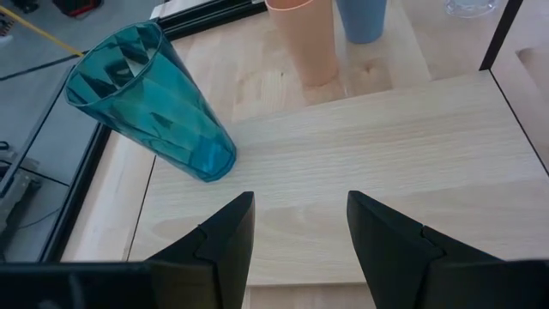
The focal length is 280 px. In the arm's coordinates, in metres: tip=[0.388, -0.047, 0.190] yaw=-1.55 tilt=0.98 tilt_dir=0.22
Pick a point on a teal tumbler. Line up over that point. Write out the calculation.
Teal tumbler: at (130, 86)
Where the gripper would land: (342, 279)
Error right in the image ≈ -0.114 m
Error up in the image ≈ 0.102 m
Image right, in the arm's axes = (cos(yaw), sin(yaw)) = (cos(-1.55), sin(-1.55)) = (0.021, -1.000)
Image up, in the arm's axes = (-sin(yaw), cos(yaw)) = (1.000, 0.021)
Move = error right * image right + error up * image up = -0.114 * (0.021, -1.000) + 0.102 * (1.000, 0.021) = (0.100, 0.116) m
Target = tip + move = (0.388, -0.047) + (0.100, 0.116) = (0.488, 0.069) m
Length of the move = sqrt(0.100^2 + 0.116^2) = 0.153 m
Lined up before moving (within 0.02 m)? 0.153 >= 0.02, so no
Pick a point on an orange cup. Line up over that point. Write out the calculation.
Orange cup: at (302, 17)
Where the gripper would land: (342, 279)
Error right in the image ≈ -0.002 m
Error up in the image ≈ 0.257 m
Image right, in the arm's axes = (cos(yaw), sin(yaw)) = (cos(-1.55), sin(-1.55)) = (0.021, -1.000)
Image up, in the arm's axes = (-sin(yaw), cos(yaw)) = (1.000, 0.021)
Move = error right * image right + error up * image up = -0.002 * (0.021, -1.000) + 0.257 * (1.000, 0.021) = (0.257, 0.007) m
Target = tip + move = (0.388, -0.047) + (0.257, 0.007) = (0.645, -0.040) m
Length of the move = sqrt(0.257^2 + 0.007^2) = 0.257 m
Lined up before moving (within 0.02 m)? 0.257 >= 0.02, so no
